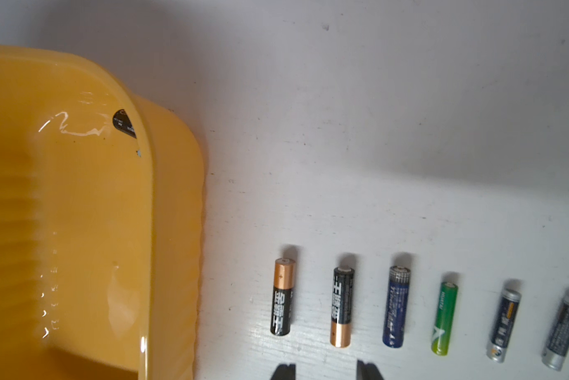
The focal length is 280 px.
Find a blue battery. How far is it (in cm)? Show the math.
Position in the image: (400, 274)
Edges: (392, 347), (400, 266)
Apparent size = √((400 − 392)² + (347 − 266)²) = 81 px
Physical size ≈ 4.9 cm
Distance from the camera = focal length × physical size / apparent size = 280 × 4.9 / 81 = 16.9 cm
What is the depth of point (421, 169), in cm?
17.3
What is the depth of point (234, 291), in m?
0.203
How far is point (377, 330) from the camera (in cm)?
19.0
